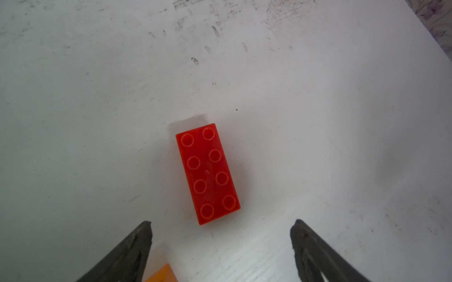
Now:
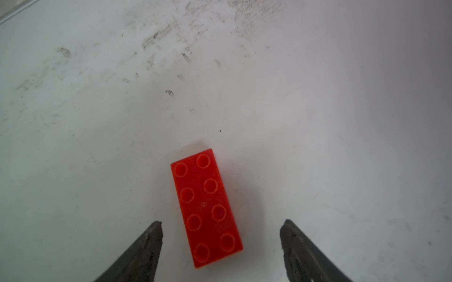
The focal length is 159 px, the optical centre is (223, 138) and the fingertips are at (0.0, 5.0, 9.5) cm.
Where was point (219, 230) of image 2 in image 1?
[222, 192]
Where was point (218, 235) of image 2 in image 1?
[221, 196]
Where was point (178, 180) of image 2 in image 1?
[185, 149]
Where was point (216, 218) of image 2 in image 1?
[220, 183]
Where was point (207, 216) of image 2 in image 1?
[212, 180]
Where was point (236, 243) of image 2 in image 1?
[236, 203]
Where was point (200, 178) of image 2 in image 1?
[206, 148]
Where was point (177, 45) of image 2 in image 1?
[208, 17]
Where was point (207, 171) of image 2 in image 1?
[212, 143]
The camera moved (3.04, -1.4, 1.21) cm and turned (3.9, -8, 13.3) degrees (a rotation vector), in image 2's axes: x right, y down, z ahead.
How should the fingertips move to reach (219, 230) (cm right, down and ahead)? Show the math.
Match in image 1: (222, 192)
Lens distortion: small
Without the rotation = (222, 192) rotated by (-3.9, 8, -13.3) degrees = (259, 201)
Disparity in x = 259 - 219 = 40 px
Pixels from centre = 259 - 223 = 36 px
Depth = (focal length * move right - pixels from centre * move ahead) / disparity = (159 * 3.04 - 36 * 1.21) / 40 = (483.36 - 43.56) / 40 = 439.8 / 40 = 11.0 cm
Right of the camera: about -0.3 cm
Down from the camera: about 6.0 cm
From the fingertips = (right, down, depth) - fingertips = (-0.3, 6.0, 11.0) - (0.0, 5.0, 9.5) = (-0.3, 1.0, 1.5) cm
Between the fingers? maybe
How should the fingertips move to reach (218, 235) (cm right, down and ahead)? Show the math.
Match in image 1: (221, 196)
Lens distortion: small
Without the rotation = (221, 196) rotated by (-3.9, 8, -13.3) degrees = (259, 206)
Disparity in x = 259 - 218 = 41 px
Pixels from centre = 259 - 223 = 36 px
Depth = (focal length * move right - pixels from centre * move ahead) / disparity = (159 * 3.04 - 36 * 1.21) / 41 = (483.36 - 43.56) / 41 = 439.8 / 41 = 10.7 cm
Right of the camera: about -0.4 cm
Down from the camera: about 6.2 cm
From the fingertips = (right, down, depth) - fingertips = (-0.4, 6.2, 10.7) - (0.0, 5.0, 9.5) = (-0.4, 1.2, 1.2) cm
Between the fingers? maybe
